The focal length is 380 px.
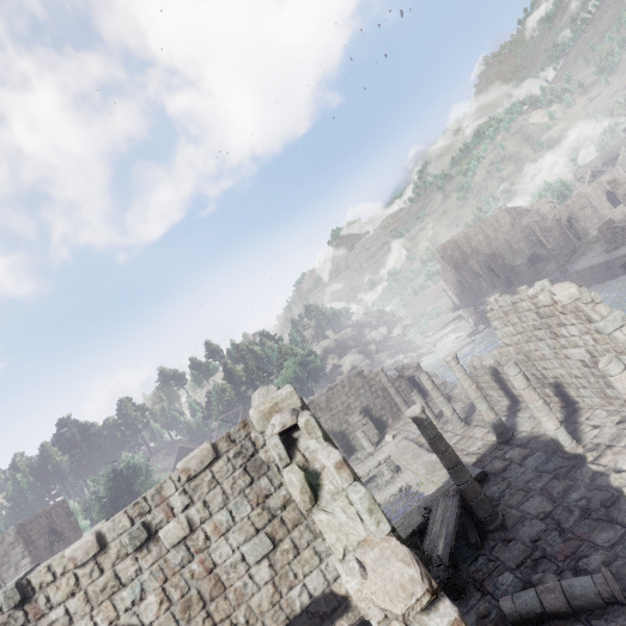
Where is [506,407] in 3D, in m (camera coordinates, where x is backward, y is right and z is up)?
(-18.49, 9.20, -4.51)

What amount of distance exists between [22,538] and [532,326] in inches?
1288

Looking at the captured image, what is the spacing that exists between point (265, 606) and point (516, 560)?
6564 mm

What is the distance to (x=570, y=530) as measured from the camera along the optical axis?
983 centimetres

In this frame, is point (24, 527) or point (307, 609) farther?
point (24, 527)

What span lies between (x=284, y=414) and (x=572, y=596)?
24.6 feet

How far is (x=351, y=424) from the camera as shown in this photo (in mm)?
27407

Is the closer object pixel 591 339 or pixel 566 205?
pixel 591 339

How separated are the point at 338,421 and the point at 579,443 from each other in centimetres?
1698

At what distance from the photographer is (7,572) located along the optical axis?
2467cm

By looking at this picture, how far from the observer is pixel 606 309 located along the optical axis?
11.9 m

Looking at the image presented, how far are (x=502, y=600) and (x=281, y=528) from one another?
5150 millimetres

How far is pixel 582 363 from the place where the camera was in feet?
44.0

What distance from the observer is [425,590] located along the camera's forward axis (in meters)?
3.43

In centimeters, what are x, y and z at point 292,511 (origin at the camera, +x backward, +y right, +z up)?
(-805, -43, -415)

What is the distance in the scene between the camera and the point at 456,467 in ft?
38.2

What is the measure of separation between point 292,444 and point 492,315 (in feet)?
44.7

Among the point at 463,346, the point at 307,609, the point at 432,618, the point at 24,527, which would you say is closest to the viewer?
the point at 432,618

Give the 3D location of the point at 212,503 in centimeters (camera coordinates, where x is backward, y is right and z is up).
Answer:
(-785, -206, -389)

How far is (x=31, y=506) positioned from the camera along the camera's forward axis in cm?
6603

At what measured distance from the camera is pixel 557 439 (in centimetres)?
1231

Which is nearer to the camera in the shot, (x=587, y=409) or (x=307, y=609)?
(x=307, y=609)

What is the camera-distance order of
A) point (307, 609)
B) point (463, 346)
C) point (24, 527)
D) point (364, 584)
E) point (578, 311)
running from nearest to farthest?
point (364, 584), point (307, 609), point (578, 311), point (24, 527), point (463, 346)
